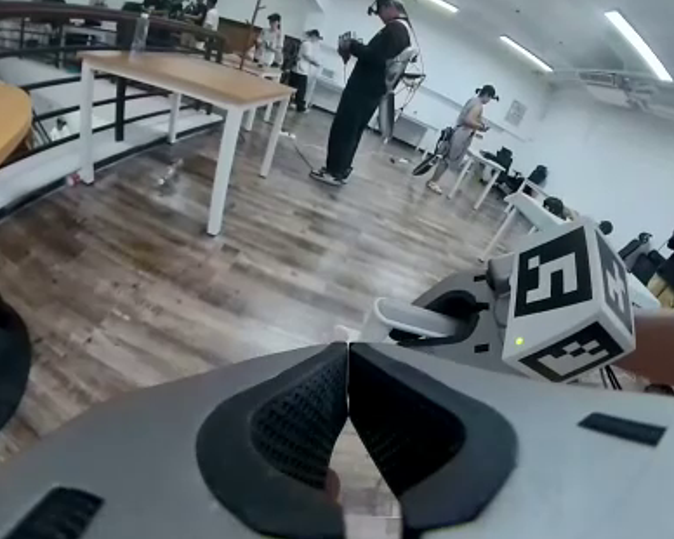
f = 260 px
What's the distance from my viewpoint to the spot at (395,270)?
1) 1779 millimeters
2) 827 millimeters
1

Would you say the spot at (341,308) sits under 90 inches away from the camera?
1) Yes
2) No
1

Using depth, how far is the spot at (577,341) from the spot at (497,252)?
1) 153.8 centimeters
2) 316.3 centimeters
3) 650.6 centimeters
2

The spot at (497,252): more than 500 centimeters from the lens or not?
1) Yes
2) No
2

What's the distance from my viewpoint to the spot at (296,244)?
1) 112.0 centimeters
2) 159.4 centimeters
2

